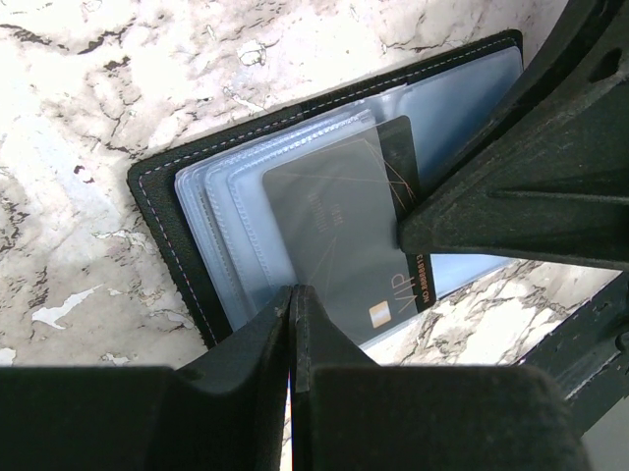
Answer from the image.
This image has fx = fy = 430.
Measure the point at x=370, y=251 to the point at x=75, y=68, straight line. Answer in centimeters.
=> 11.1 cm
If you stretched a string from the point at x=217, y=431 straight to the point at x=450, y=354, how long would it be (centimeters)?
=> 19.5 cm
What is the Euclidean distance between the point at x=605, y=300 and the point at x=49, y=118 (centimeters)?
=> 31.6 cm
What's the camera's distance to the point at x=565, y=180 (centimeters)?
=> 13.7 cm
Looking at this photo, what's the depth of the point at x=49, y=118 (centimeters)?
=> 11.3 cm
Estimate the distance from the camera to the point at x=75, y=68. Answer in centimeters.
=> 11.2 cm
